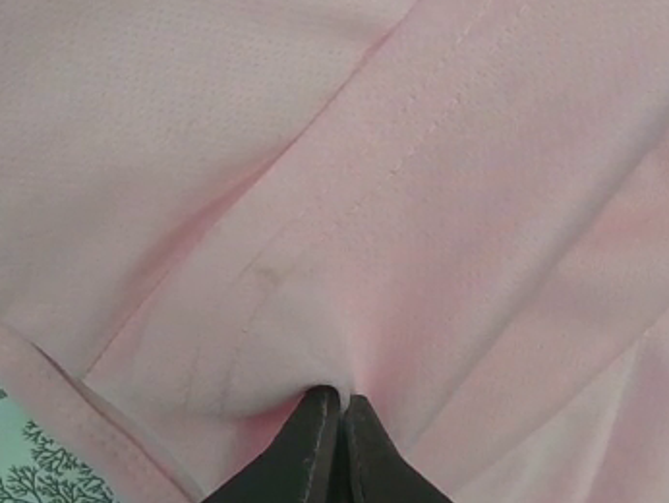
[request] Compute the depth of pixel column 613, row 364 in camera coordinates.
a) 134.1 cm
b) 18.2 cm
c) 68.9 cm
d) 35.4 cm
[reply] b
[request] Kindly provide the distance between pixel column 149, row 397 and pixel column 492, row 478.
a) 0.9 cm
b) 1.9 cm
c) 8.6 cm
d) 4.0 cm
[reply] c
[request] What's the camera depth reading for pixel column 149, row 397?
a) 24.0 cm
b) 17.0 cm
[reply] b
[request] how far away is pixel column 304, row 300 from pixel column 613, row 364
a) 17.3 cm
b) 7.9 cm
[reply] b
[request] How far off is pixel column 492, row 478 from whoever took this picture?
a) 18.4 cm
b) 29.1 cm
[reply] a
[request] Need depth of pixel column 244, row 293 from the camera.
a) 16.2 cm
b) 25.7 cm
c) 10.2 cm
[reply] a
